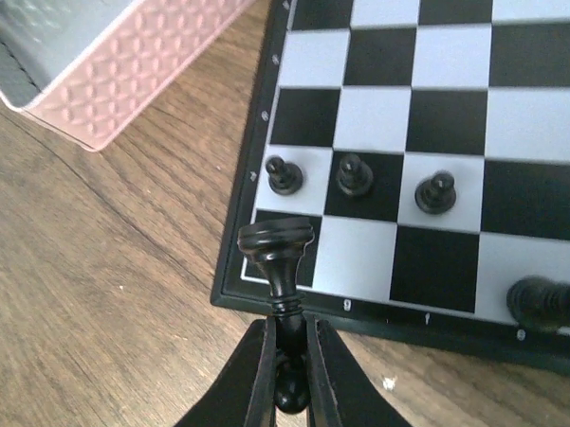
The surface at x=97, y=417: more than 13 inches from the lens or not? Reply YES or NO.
NO

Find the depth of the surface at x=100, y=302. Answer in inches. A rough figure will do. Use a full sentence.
The distance between the lens and the surface at x=100, y=302 is 8 inches.

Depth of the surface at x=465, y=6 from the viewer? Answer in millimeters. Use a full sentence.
The z-distance from the camera to the surface at x=465, y=6 is 168 millimeters.

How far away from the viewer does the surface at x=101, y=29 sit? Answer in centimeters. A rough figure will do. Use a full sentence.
The z-distance from the camera to the surface at x=101, y=29 is 25 centimeters.

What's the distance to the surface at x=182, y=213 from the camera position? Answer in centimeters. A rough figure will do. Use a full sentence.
In this image, the depth of the surface at x=182, y=213 is roughly 20 centimeters.

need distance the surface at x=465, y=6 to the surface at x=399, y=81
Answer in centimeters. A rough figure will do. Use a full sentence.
Taking depth into account, the surface at x=465, y=6 and the surface at x=399, y=81 are 5 centimeters apart.

